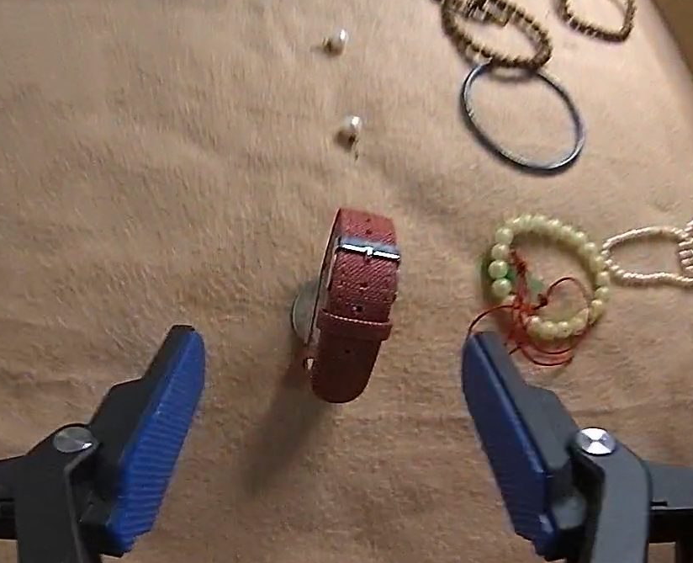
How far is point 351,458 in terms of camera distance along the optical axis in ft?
0.59

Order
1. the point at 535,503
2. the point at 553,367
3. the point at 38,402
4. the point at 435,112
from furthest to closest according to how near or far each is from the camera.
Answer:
1. the point at 435,112
2. the point at 553,367
3. the point at 38,402
4. the point at 535,503

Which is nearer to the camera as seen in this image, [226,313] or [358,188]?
[226,313]

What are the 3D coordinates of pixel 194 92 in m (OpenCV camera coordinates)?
(-0.068, -0.083, 0.212)

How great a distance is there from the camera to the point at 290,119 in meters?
0.22

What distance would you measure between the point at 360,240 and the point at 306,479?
0.288 feet

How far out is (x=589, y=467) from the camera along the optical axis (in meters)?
0.07

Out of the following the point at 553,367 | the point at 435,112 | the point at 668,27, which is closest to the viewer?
the point at 553,367

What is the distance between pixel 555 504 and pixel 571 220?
0.19 metres

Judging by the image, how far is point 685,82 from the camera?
0.29 m

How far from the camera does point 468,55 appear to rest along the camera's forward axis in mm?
252

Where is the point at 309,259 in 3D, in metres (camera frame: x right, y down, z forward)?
(-0.014, -0.008, 0.200)

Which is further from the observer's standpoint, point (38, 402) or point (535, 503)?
point (38, 402)

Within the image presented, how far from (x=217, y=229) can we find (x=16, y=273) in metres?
0.08

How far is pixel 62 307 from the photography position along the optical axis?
174mm

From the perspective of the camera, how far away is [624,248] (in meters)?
0.23

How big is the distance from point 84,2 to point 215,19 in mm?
74

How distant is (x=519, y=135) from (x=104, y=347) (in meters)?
0.21

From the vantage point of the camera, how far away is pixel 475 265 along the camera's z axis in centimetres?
21.5

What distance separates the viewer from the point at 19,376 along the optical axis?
163 millimetres

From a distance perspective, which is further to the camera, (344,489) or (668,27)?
(668,27)

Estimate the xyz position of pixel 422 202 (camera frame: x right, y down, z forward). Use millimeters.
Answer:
(33, -33, 218)

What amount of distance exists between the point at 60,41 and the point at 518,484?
0.26 meters
